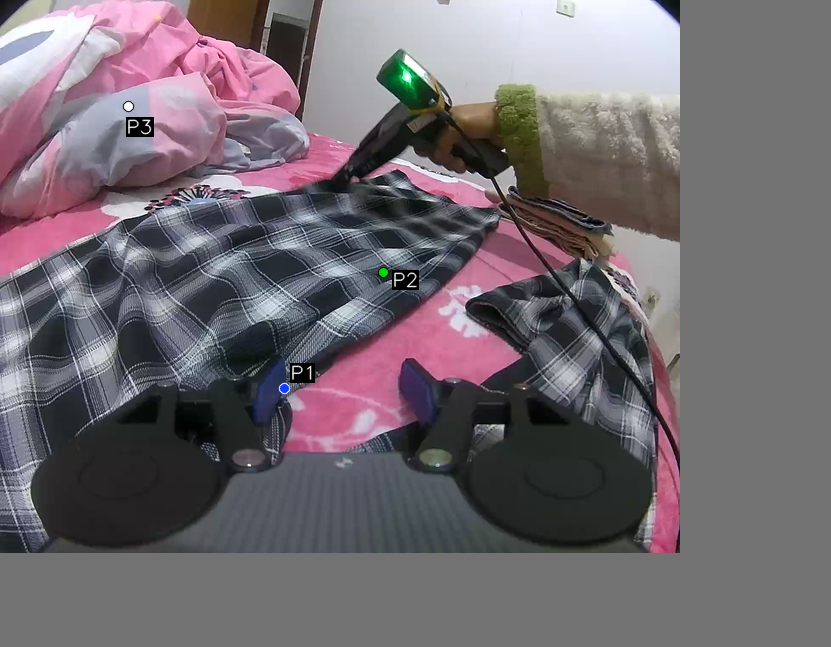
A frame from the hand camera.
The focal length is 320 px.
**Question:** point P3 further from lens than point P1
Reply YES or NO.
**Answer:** YES

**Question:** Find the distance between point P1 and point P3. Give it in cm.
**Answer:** approx 36.5 cm

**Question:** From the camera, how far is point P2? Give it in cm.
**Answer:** I'd estimate 23.7 cm.

